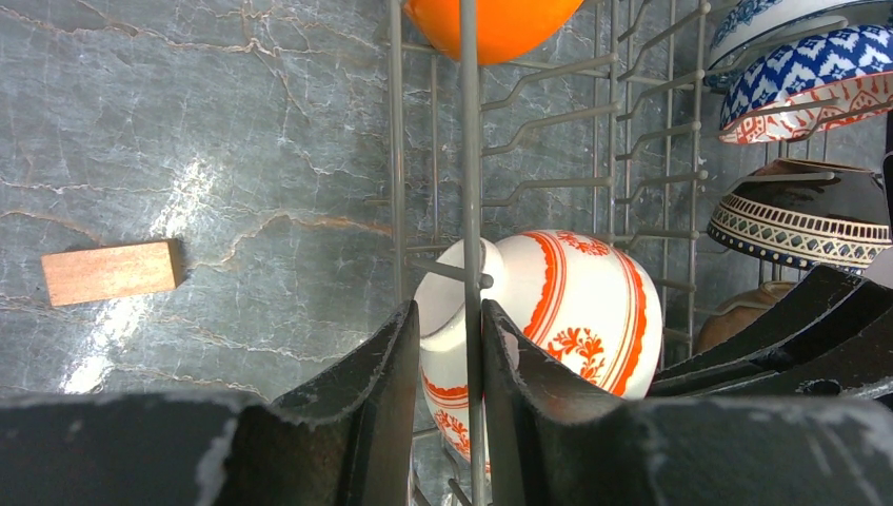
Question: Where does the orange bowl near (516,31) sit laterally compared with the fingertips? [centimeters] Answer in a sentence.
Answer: The side offset from the fingertips to the orange bowl works out to 3.0 cm right.

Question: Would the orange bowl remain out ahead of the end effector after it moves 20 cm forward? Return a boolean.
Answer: false

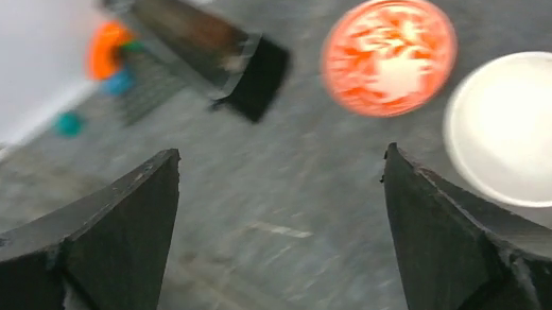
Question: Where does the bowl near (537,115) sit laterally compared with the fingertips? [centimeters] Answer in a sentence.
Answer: The side offset from the fingertips to the bowl near (537,115) works out to 20.1 cm right.

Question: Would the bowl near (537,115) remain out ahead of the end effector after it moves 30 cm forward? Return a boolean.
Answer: false

